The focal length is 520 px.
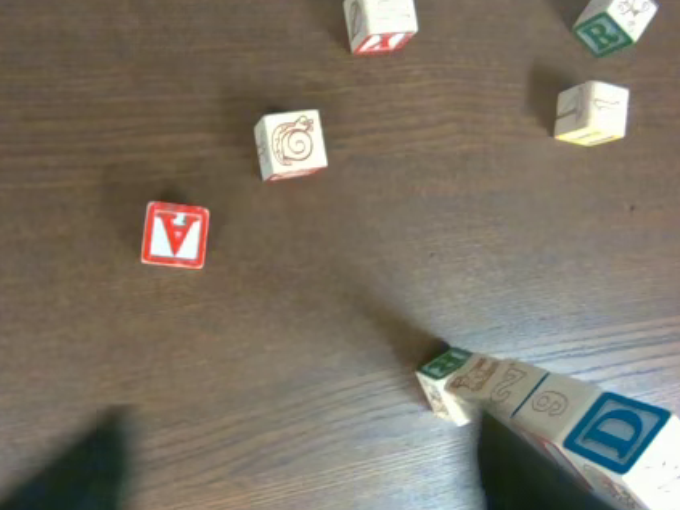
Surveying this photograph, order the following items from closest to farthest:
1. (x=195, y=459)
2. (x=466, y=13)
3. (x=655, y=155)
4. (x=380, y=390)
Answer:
(x=195, y=459)
(x=380, y=390)
(x=466, y=13)
(x=655, y=155)

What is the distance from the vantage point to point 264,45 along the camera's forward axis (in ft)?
0.979

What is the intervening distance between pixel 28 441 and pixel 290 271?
16.3cm

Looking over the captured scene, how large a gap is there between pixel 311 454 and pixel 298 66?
0.227m

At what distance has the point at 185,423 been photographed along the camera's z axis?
0.282 metres

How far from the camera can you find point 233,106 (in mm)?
293

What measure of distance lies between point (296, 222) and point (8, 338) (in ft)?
0.537

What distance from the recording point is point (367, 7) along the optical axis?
28.7 centimetres

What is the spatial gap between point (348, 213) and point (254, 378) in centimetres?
11.1

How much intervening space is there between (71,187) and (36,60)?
6.9 centimetres

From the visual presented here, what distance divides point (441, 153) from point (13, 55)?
0.249 m

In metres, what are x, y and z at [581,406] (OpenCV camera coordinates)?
(0.096, 0.060, 0.216)

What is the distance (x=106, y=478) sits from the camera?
3.33 inches

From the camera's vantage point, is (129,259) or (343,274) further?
(343,274)

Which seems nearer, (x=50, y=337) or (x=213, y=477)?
(x=50, y=337)

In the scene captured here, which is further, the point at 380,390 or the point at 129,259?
the point at 380,390

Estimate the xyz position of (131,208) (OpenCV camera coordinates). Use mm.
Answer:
(-113, -25, 274)

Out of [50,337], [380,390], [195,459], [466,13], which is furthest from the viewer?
[466,13]

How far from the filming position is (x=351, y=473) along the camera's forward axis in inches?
12.28

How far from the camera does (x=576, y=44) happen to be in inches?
14.53

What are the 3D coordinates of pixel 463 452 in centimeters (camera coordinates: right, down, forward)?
(7.7, 12.5, 33.6)

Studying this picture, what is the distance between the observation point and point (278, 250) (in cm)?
30.0

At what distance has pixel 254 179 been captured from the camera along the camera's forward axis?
296 millimetres
